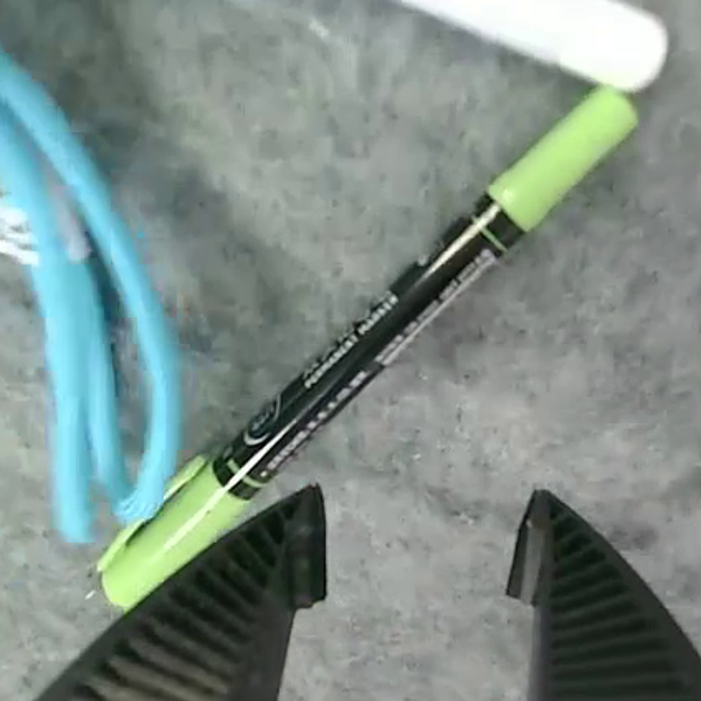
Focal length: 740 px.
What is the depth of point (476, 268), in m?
0.134
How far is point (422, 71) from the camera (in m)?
0.129
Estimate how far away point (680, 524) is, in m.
0.163
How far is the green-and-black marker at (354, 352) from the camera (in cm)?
14.7
